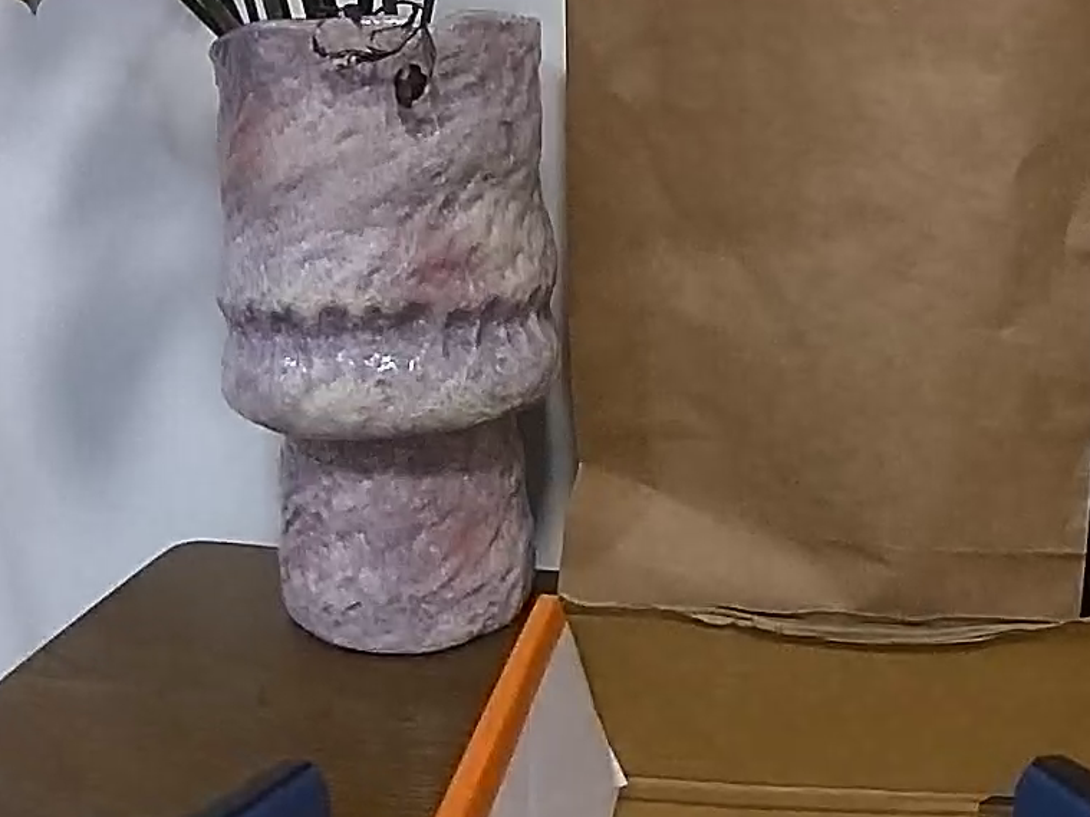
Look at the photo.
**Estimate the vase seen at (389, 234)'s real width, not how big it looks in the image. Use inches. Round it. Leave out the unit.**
5

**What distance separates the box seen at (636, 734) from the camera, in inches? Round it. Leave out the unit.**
13

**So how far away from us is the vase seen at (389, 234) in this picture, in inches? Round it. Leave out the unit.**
14

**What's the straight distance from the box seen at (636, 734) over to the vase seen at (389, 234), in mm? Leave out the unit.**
186

